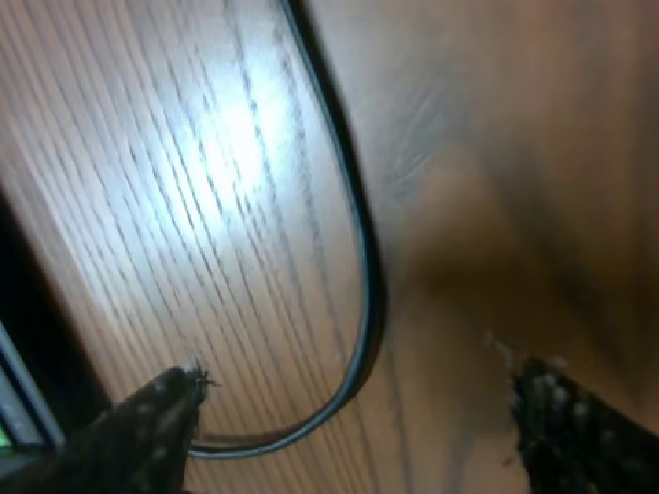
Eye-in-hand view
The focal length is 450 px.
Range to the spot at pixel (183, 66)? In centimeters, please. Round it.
roughly 14 centimeters

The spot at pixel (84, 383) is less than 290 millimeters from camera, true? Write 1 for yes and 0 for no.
1

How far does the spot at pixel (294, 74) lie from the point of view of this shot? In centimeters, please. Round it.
roughly 13 centimeters

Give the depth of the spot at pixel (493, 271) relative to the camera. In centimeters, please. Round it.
roughly 13 centimeters

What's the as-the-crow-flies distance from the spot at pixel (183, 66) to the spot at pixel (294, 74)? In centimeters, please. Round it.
roughly 4 centimeters

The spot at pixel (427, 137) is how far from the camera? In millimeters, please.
roughly 123 millimeters

